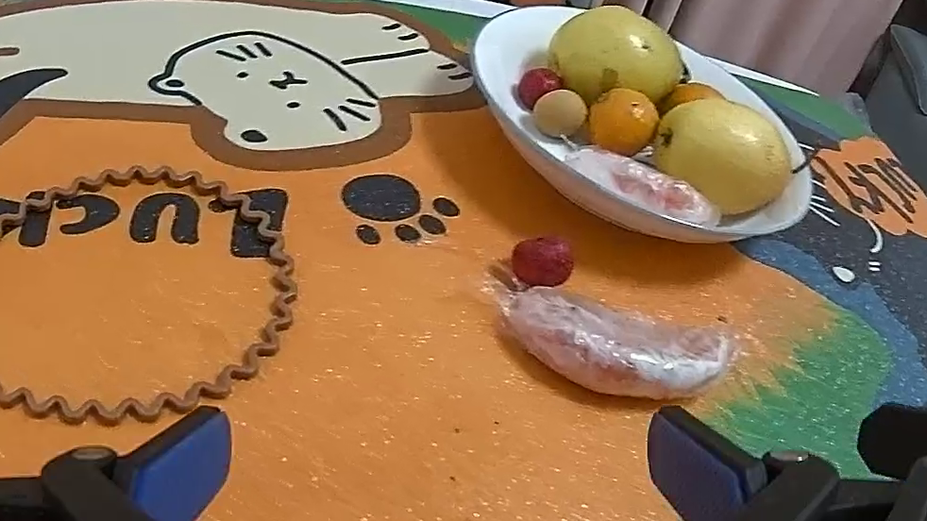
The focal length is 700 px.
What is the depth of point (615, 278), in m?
0.323
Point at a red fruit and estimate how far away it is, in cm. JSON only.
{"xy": [546, 260], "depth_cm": 28.7}
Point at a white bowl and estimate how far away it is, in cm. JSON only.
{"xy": [509, 46], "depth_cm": 39.5}
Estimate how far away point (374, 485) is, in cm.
22.2
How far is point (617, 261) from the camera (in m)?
0.331
